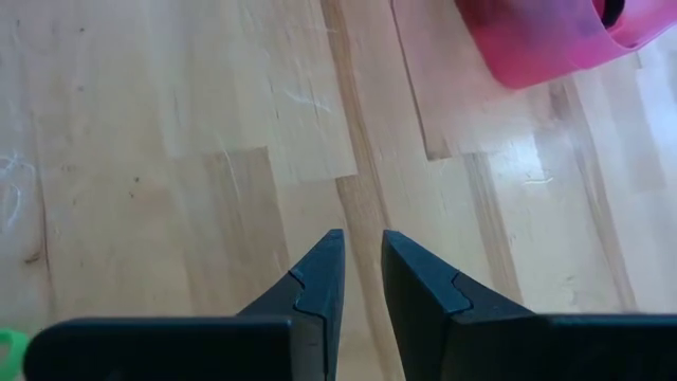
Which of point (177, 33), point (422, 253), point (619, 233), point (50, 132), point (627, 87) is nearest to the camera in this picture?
point (422, 253)

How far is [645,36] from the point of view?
170 millimetres

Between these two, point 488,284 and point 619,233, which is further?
point 619,233

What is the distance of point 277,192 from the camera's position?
162 mm

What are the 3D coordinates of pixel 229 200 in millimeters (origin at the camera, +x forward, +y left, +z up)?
(153, 48, -5)

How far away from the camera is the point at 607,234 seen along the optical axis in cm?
24.0

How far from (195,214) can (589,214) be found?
252 mm

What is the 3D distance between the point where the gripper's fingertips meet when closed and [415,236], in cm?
8.2

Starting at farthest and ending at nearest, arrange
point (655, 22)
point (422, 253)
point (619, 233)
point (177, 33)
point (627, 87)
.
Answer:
point (627, 87) > point (619, 233) > point (655, 22) > point (177, 33) > point (422, 253)

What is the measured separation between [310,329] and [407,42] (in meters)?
0.195

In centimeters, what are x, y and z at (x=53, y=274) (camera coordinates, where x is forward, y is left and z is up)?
(12.7, 10.6, -3.2)

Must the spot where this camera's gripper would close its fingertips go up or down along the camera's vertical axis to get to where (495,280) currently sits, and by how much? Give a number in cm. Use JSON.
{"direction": "down", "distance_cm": 3.5}

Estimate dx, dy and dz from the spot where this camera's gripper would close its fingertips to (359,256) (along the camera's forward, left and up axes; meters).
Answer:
(0.063, 0.000, -0.015)

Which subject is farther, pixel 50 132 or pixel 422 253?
pixel 50 132

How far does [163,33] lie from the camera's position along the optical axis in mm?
154

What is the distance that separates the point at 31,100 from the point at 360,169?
14.1 centimetres

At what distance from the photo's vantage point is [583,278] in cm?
22.5

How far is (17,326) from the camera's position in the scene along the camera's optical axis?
122 mm

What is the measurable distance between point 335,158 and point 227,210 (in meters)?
0.058

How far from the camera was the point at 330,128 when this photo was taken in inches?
6.94

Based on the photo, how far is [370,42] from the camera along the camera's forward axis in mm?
193

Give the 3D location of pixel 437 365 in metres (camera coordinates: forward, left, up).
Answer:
(0.067, -0.020, -0.035)

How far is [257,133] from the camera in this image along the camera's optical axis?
0.162 meters

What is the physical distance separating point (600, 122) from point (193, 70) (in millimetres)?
280

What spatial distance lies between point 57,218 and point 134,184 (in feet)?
0.095

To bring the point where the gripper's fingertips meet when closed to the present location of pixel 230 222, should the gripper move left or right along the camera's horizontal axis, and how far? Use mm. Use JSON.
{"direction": "left", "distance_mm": 58}

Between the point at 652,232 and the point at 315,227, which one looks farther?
the point at 652,232
